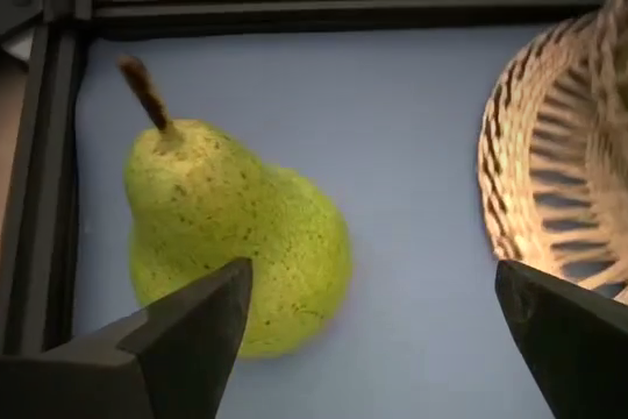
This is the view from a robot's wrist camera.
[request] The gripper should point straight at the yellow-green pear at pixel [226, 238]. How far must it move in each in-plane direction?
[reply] About 0.045 m left and 0.009 m up.
